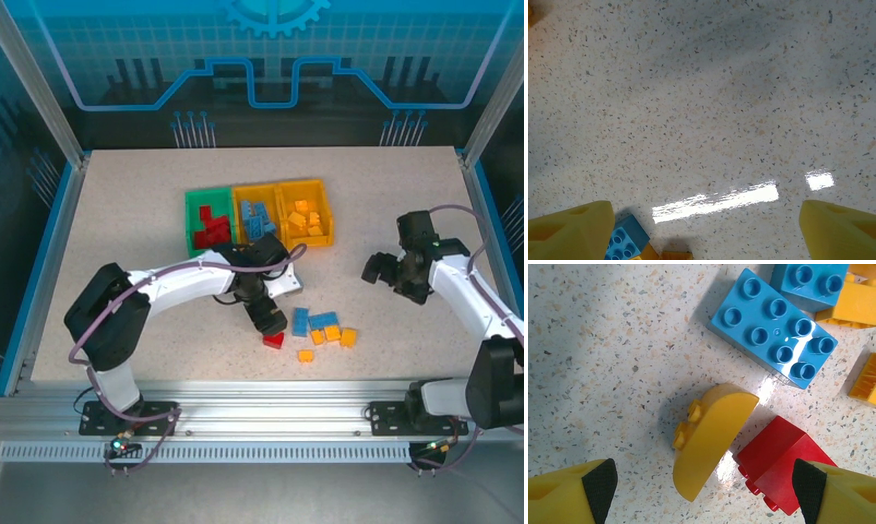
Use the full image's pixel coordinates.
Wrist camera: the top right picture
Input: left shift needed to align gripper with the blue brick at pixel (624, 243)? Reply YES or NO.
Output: YES.
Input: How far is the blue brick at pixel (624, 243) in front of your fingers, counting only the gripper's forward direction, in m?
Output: It's 0.061 metres.
